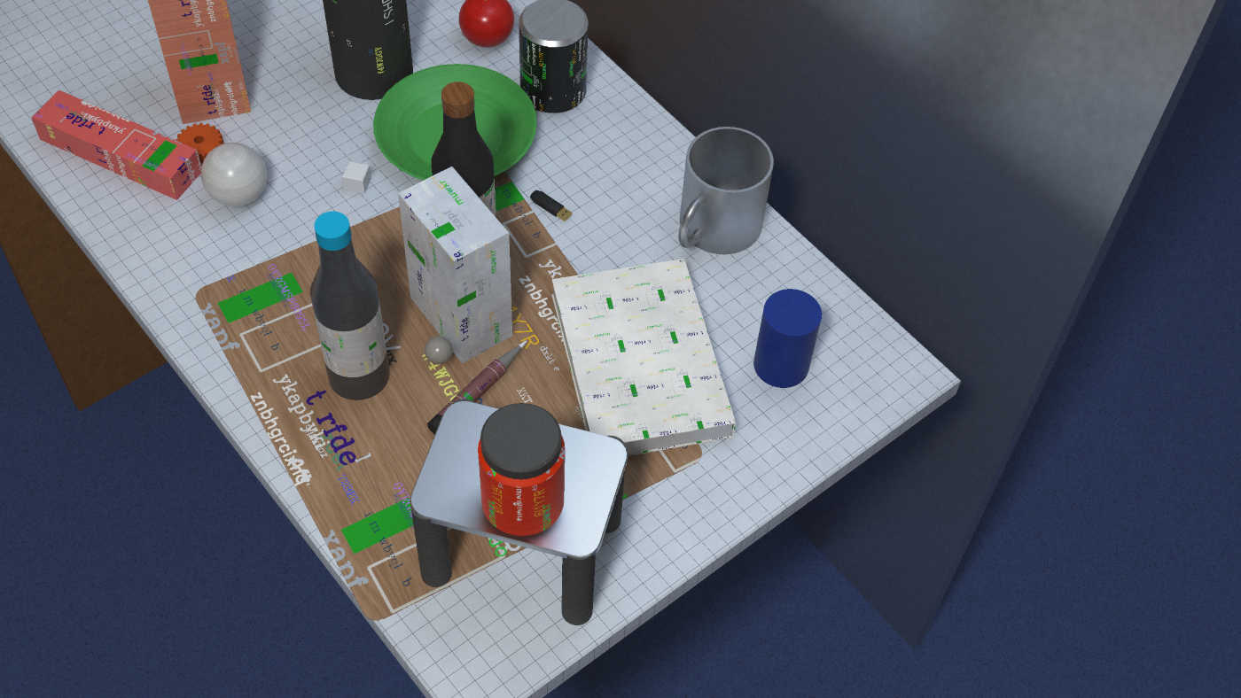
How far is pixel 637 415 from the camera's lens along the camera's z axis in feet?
4.844

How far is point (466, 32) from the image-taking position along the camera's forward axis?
1.756 metres

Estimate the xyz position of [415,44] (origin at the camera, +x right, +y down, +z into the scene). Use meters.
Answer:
(-0.235, -0.349, 1.785)

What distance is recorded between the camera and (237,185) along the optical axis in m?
1.592

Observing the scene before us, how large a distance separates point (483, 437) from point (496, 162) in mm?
531

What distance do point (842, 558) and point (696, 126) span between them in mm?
717

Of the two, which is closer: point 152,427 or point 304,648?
point 304,648

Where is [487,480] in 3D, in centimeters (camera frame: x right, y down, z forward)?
(-10.4, 10.4, 122.7)

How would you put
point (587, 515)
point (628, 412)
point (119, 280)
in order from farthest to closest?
point (119, 280) → point (628, 412) → point (587, 515)

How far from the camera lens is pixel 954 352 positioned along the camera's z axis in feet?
5.935

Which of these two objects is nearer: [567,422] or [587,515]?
[587,515]

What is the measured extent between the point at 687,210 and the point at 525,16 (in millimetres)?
295

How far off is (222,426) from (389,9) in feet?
1.563

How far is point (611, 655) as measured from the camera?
2.269 meters

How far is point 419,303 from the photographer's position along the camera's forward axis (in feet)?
5.115

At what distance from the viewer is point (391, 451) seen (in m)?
1.475

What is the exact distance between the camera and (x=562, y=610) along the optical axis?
137.7cm
